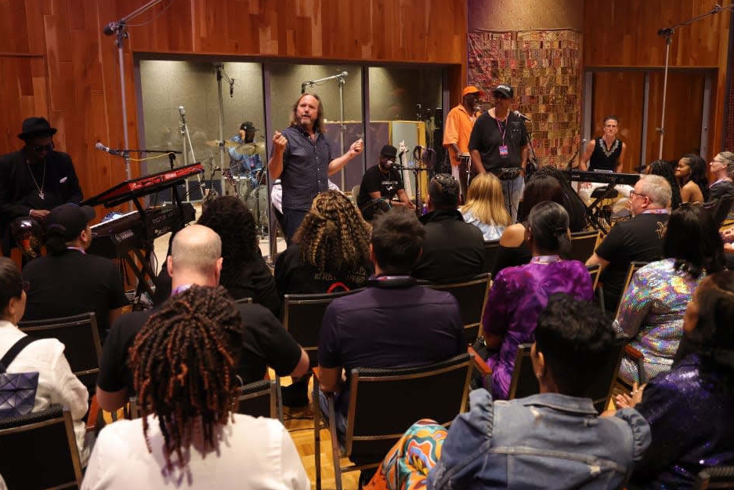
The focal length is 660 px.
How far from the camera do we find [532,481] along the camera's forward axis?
1.52 m

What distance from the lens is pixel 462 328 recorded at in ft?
8.52

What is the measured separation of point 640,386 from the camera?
275 centimetres

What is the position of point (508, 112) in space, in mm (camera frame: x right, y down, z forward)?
(1475, -1377, 6831)

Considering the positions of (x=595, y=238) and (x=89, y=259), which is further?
(x=595, y=238)

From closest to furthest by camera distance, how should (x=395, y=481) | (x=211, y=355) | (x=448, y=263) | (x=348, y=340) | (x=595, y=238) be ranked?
(x=211, y=355) < (x=395, y=481) < (x=348, y=340) < (x=448, y=263) < (x=595, y=238)

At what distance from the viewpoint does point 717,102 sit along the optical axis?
10.1 meters

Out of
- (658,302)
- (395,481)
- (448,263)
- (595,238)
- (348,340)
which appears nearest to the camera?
(395,481)

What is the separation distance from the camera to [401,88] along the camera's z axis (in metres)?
8.58

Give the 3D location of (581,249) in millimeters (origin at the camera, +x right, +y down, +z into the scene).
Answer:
(1500, 32, 4607)

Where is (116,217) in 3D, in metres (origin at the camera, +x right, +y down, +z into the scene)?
(-1.83, -0.20, 4.91)

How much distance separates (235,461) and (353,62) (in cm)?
687

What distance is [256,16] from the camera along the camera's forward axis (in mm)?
6647

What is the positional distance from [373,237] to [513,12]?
7.30 meters

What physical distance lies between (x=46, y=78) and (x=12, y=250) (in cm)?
143

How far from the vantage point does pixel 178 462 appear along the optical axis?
1440 millimetres

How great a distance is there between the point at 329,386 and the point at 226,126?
16.3 ft

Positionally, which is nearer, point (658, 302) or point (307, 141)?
point (658, 302)

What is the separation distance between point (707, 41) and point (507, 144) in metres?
5.35

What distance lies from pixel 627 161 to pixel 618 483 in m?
11.3

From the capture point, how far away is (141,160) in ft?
19.6

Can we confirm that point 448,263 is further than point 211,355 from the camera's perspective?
Yes

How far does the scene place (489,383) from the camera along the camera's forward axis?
2.88 metres
